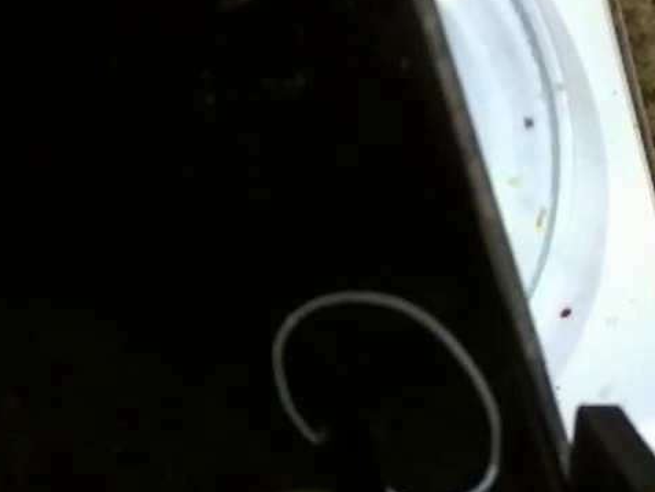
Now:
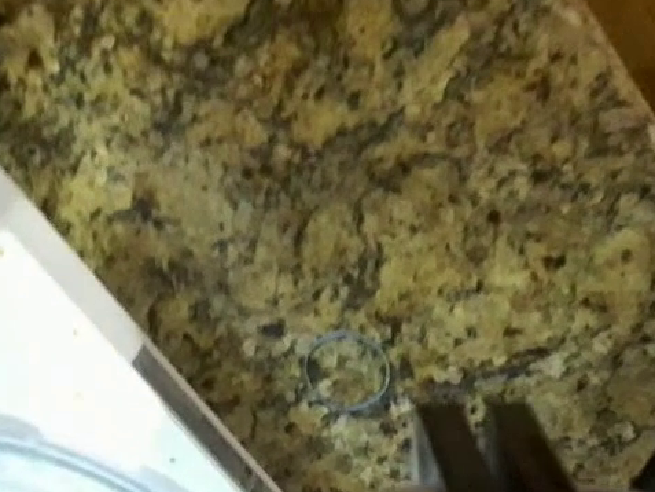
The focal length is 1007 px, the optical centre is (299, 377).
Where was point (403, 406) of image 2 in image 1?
out of view
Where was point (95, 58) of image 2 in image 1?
out of view
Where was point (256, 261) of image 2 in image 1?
out of view
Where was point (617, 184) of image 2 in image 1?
out of view
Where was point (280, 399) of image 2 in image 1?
out of view
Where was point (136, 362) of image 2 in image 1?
out of view
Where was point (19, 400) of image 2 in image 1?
out of view
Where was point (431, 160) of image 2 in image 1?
out of view
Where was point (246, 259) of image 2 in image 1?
out of view
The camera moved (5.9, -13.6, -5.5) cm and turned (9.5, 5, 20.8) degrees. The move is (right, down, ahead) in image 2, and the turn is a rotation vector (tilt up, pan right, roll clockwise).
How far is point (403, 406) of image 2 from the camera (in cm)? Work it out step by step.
Match in image 1: out of view, so can't triangulate
Depth ≈ 46.0 cm
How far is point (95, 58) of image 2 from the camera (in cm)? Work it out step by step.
Match in image 1: out of view, so can't triangulate
Depth ≈ 40.6 cm
